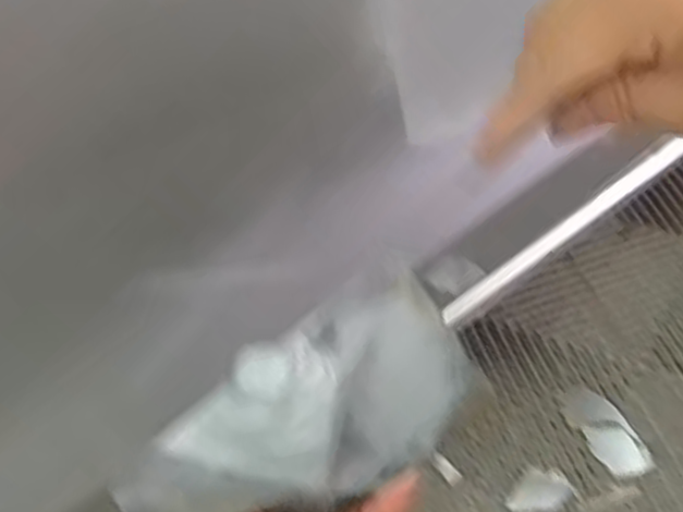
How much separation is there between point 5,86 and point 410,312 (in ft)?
0.85

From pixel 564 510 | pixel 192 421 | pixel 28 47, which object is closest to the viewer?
pixel 192 421

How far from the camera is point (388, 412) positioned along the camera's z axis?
28.4 centimetres

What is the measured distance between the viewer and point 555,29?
0.27 metres

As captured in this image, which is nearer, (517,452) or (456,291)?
(517,452)

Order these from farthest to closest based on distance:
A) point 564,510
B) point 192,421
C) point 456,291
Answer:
point 456,291 > point 564,510 > point 192,421

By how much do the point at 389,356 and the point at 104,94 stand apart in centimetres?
23.7

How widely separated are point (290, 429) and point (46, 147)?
0.24 metres

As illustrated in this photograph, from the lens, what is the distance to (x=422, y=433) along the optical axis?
0.953ft

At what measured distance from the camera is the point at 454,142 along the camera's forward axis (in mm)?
456

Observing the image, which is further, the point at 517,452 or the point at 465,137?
the point at 517,452

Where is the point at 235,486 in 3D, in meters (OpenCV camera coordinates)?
(-0.034, 0.075, 0.277)

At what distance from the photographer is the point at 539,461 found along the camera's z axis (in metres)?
0.83

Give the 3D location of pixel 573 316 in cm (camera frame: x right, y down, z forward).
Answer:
(26.4, 6.8, 94.7)

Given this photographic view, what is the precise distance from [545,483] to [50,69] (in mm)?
586

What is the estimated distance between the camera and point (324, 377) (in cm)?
25.7

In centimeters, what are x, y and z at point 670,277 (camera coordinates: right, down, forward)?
(38.2, 2.4, 96.2)

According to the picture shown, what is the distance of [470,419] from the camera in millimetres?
879

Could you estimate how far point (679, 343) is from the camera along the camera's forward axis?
89.5 cm

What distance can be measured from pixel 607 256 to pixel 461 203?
590mm

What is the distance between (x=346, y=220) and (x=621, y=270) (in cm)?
61.2

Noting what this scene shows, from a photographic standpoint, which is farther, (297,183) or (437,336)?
(297,183)

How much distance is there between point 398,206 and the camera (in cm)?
46.7
